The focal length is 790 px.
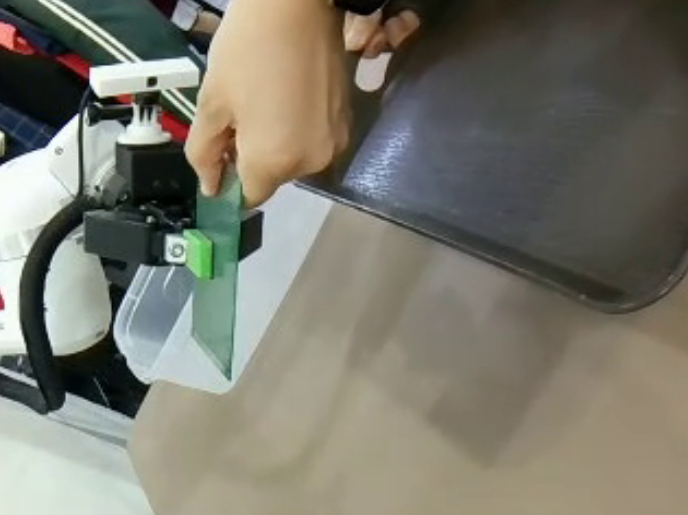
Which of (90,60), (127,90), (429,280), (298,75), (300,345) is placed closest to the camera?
(298,75)

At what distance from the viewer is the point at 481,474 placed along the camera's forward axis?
50.4cm

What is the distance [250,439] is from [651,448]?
0.452 metres

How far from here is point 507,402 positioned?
0.518 meters

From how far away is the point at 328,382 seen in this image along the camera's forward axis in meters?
0.701

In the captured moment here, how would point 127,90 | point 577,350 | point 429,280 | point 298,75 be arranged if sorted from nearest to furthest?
point 298,75 < point 577,350 < point 127,90 < point 429,280

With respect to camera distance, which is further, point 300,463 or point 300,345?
point 300,345

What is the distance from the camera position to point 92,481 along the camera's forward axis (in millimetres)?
2009

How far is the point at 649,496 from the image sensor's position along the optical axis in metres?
0.397

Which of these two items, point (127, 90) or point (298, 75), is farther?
point (127, 90)

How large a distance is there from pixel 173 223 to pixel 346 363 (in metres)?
0.244

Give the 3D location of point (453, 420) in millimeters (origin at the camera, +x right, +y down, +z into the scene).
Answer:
(79, 115, 554)

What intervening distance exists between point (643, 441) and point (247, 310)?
0.481 metres

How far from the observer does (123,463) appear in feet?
7.024

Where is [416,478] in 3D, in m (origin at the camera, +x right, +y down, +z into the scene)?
(0.054, 0.158, 0.554)

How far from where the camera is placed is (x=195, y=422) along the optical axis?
0.880 m

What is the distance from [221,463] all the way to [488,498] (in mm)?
375

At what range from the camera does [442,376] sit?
0.586 m

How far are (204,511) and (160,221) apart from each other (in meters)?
0.390

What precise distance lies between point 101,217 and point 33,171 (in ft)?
0.484

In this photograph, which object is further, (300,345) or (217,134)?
(300,345)

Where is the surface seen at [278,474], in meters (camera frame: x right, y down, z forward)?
(-0.058, 0.197, 0.696)

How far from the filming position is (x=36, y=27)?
5.620 feet
